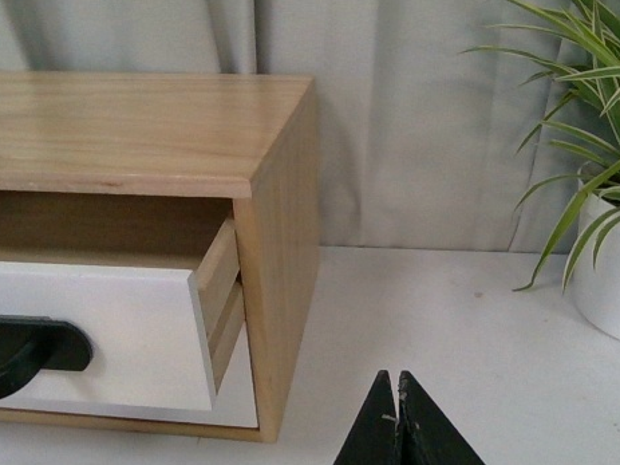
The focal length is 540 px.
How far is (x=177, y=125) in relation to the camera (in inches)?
14.96

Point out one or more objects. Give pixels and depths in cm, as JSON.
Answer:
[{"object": "cabinet", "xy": [283, 228], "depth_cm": 37.8}]

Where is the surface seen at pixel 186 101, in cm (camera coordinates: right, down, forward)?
(-9.8, -10.5, 43.9)

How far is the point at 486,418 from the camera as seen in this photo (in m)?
0.401

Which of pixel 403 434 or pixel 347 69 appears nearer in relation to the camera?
pixel 403 434

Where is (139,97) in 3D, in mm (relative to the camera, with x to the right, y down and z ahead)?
(-140, -111, 454)

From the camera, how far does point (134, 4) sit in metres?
0.512

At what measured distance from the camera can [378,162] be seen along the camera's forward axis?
0.569 metres

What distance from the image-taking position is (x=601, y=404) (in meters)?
0.409

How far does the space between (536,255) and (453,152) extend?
161mm

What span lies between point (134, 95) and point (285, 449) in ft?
1.018

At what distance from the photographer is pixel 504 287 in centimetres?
54.7

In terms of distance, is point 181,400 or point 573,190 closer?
point 181,400

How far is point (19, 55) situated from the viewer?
54.4cm

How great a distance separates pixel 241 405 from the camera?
14.43 inches

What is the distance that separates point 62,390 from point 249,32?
362 millimetres

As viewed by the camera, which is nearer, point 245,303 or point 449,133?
point 245,303

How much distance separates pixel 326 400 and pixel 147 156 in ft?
0.755
